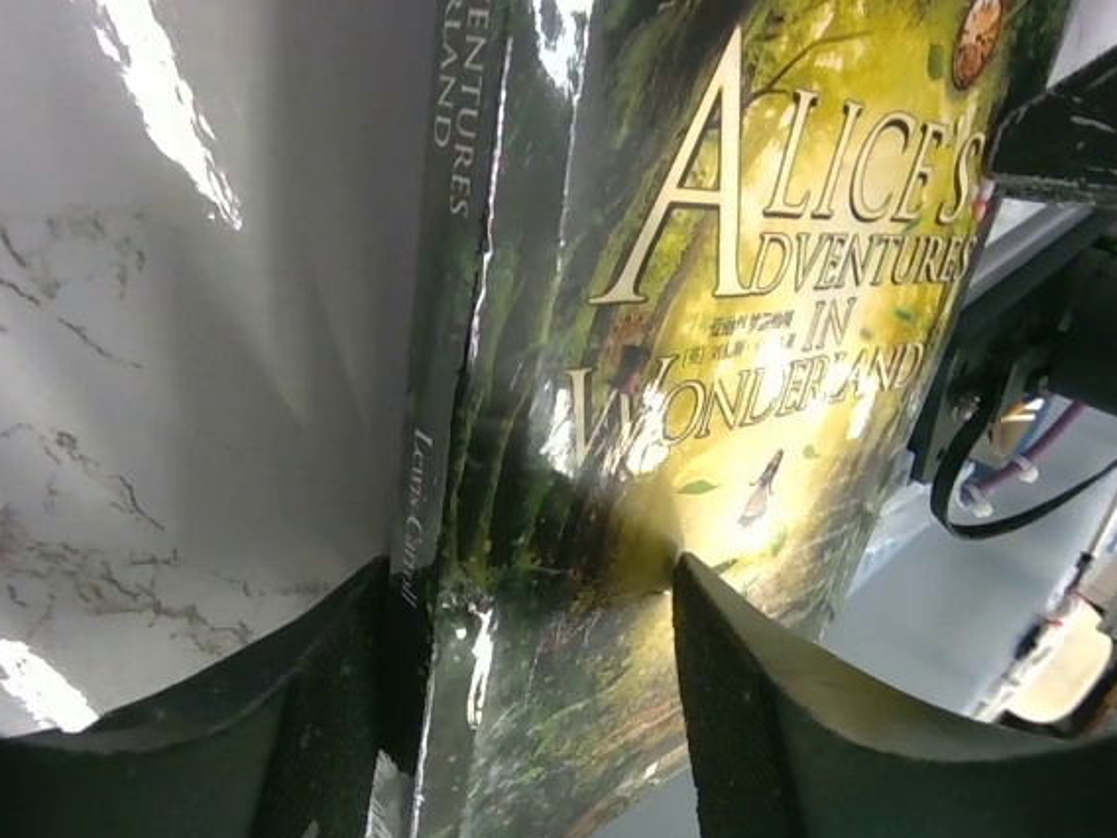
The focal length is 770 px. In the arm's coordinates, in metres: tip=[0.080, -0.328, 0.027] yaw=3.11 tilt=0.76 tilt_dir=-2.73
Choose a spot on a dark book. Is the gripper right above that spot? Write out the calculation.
Dark book: pixel (706, 209)
Spot straight below the gripper: (531, 568)
Gap right in the picture ≈ 0.016 m
Gap up in the picture ≈ 0.070 m
Picture right, in the arm's axes = (cos(yaw), sin(yaw)) = (cos(3.11), sin(3.11)) = (-1.000, 0.032)
Picture up, in the arm's axes = (-sin(yaw), cos(yaw)) = (-0.032, -1.000)
Move = gap right · picture right + gap up · picture up = 0.016 · (-1.000, 0.032) + 0.070 · (-0.032, -1.000) = (-0.018, -0.069) m
Goal = tip + move = (0.080, -0.328) + (-0.018, -0.069) = (0.062, -0.397) m
Distance to move = √((-0.018)² + (-0.069)²) = 0.071 m
Lined up (within 0.02 m)? 0.071 ≥ 0.02, so no
